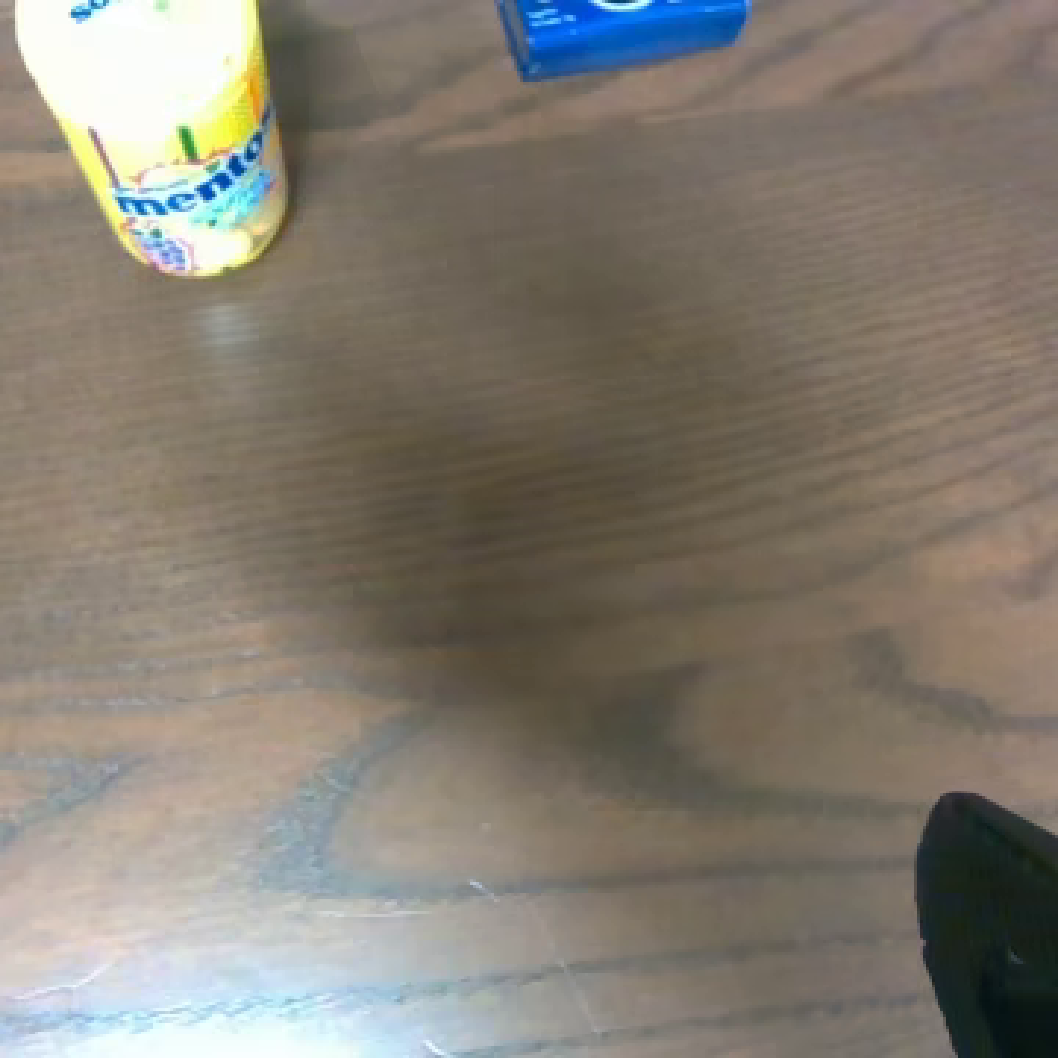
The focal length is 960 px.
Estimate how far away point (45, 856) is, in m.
0.250
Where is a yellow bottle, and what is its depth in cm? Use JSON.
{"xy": [163, 133], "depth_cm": 23.0}
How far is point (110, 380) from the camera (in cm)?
28.9
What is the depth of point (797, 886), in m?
0.253
